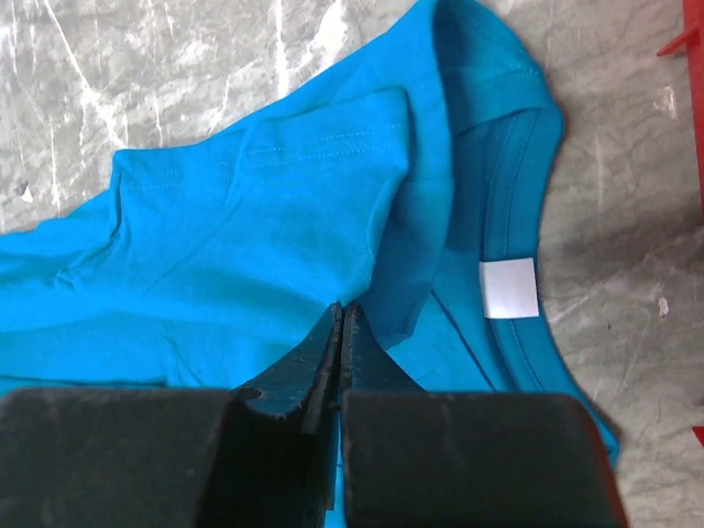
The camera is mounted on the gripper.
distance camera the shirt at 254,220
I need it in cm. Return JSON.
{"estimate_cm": 21.7}
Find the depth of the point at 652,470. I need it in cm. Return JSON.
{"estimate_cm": 19.0}
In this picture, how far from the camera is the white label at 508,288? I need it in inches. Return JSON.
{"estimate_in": 7.5}
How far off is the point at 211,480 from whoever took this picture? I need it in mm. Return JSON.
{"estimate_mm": 31}
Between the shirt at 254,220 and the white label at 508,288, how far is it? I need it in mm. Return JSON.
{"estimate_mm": 126}
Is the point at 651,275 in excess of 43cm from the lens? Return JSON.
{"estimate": false}
